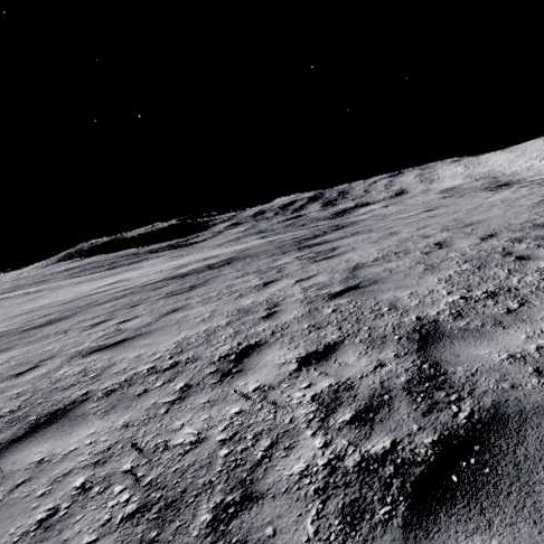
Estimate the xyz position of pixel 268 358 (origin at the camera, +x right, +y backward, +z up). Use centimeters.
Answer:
(-3, -418, -99)

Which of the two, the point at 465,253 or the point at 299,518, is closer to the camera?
the point at 299,518

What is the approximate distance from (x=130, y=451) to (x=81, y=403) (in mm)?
1596

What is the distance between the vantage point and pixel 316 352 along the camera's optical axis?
13.2 feet

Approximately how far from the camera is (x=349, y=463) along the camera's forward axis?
228cm

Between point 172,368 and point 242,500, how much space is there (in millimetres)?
2620

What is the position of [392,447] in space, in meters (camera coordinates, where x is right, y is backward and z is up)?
(0.78, -2.32, -1.12)

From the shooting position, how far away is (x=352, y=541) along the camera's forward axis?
1813 mm

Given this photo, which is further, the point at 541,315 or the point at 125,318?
the point at 125,318

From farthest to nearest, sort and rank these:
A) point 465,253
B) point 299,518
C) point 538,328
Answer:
point 465,253
point 538,328
point 299,518

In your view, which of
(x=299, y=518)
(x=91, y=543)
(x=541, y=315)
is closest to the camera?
(x=299, y=518)

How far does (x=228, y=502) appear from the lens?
226 cm

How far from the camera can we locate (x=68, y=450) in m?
3.37

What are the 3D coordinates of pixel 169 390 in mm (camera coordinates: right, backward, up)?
(-1096, -4048, -1275)

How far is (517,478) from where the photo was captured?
187 centimetres

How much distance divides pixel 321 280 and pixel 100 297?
10791mm

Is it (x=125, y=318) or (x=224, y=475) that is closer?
(x=224, y=475)

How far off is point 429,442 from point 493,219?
370 inches

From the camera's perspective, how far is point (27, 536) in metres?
2.46

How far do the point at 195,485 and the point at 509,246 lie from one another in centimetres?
643

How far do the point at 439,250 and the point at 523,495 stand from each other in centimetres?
636

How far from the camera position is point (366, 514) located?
1925 millimetres

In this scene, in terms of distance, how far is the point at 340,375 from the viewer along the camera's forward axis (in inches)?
133
